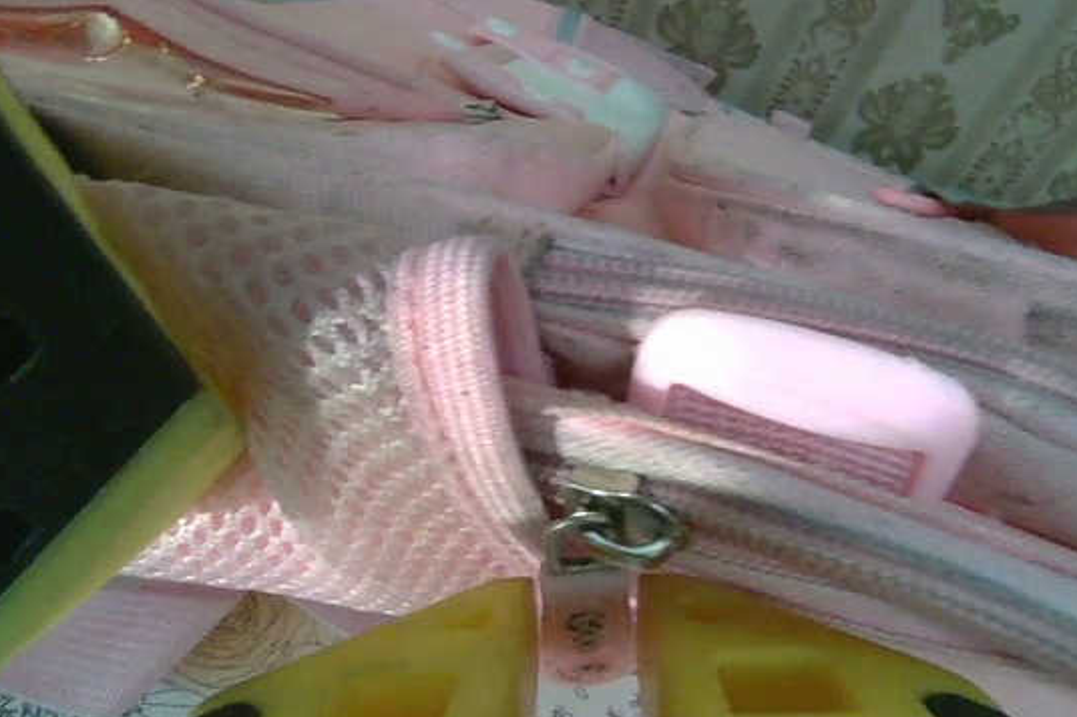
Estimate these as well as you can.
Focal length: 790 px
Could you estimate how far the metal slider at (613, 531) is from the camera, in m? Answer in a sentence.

The range from the camera to the metal slider at (613, 531) is 0.079 meters.

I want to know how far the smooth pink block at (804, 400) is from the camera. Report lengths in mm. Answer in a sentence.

In this image, the depth of the smooth pink block at (804, 400) is roughly 79 millimeters.

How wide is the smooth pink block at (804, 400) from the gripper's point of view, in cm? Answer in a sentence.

The width of the smooth pink block at (804, 400) is 1.3 centimeters.

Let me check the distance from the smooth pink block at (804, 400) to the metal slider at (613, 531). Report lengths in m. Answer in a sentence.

Measured in 3D, the distance from the smooth pink block at (804, 400) to the metal slider at (613, 531) is 0.023 meters.

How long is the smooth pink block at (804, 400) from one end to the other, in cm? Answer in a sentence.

Measured end to end, the smooth pink block at (804, 400) is approximately 3.5 centimeters.

